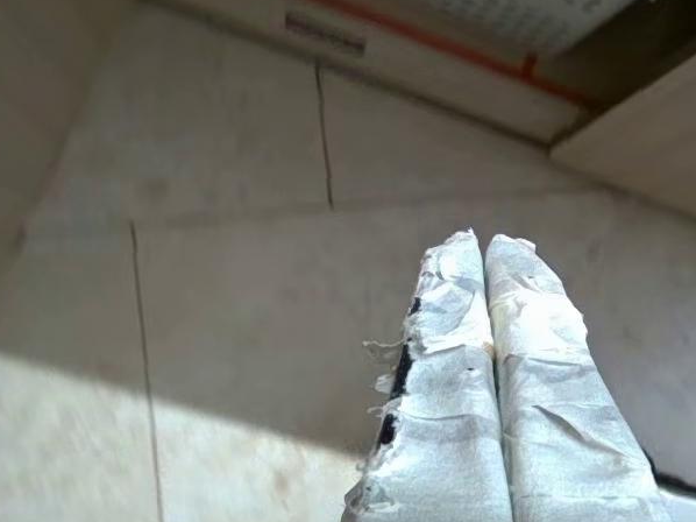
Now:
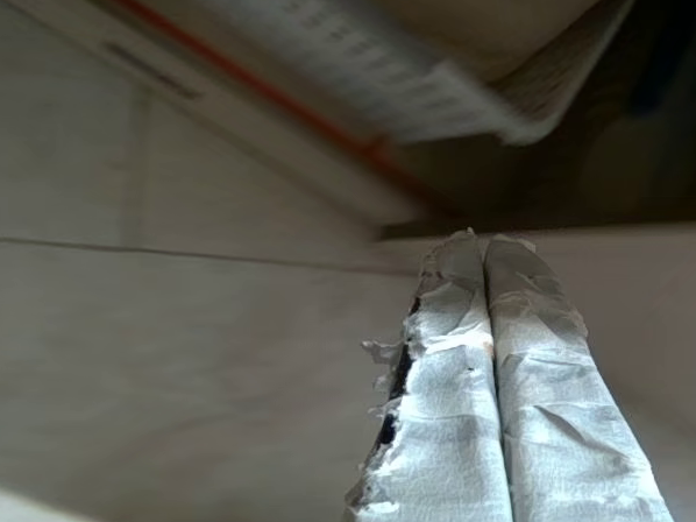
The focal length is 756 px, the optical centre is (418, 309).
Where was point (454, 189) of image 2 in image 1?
[612, 87]
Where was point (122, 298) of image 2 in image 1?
[333, 251]
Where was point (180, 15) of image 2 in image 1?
out of view
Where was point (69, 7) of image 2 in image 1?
out of view
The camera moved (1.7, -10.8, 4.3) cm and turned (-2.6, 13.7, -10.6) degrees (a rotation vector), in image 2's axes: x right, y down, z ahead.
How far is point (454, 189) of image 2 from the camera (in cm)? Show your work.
Match in image 1: (612, 87)
Lens distortion: small
Without the rotation = (612, 87) rotated by (2.6, -13.7, 10.6) degrees = (469, 81)
Shift in y = 81 - 189 = -108 px
Pixels from centre = 81 - 309 = -228 px
Depth = (focal length * move down - pixels from centre * move ahead) / shift = (756 * (-10.8) - (-228) * 4.3) / (-108) = (-8164.8 - (-980.4)) / (-108) = -7184.4 / (-108) = 66.5 cm
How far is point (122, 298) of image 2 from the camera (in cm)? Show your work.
Match in image 1: (333, 251)
Lens distortion: small
Without the rotation = (333, 251) rotated by (2.6, -13.7, 10.6) degrees = (158, 179)
Shift in y = 179 - 298 = -119 px
Pixels from centre = 179 - 309 = -130 px
Depth = (focal length * move down - pixels from centre * move ahead) / shift = (756 * (-10.8) - (-130) * 4.3) / (-119) = (-8164.8 - (-559)) / (-119) = -7605.8 / (-119) = 63.9 cm
